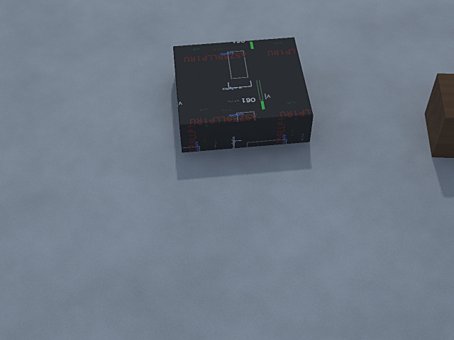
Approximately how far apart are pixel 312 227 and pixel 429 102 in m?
0.124

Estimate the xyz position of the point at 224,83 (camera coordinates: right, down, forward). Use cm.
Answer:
(-0.2, -5.7, 45.8)

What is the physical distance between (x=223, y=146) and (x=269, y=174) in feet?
0.119

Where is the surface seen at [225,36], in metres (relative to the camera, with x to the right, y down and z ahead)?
(-0.001, -0.102, 0.528)

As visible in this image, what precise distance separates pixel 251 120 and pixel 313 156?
0.162 ft

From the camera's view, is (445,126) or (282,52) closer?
(445,126)

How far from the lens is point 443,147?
1.461 feet

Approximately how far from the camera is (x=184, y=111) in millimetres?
443

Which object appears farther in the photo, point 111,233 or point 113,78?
point 113,78

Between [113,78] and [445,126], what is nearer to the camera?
[445,126]

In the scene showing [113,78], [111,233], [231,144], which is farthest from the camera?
[113,78]

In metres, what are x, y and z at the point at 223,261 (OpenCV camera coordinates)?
(-0.002, 0.054, 0.406)

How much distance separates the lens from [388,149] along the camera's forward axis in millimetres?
458

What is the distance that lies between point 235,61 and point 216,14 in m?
0.089

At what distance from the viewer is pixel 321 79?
0.499 metres

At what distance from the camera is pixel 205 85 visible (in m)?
0.457

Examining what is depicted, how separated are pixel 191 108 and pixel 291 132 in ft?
0.219

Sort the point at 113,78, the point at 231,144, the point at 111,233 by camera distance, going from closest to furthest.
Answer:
the point at 111,233 < the point at 231,144 < the point at 113,78

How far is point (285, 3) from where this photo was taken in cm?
55.2

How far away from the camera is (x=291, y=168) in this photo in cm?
44.9

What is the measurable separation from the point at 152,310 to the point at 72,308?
0.147 ft

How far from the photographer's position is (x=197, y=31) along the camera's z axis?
532 mm

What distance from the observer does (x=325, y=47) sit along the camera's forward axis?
1.706 ft
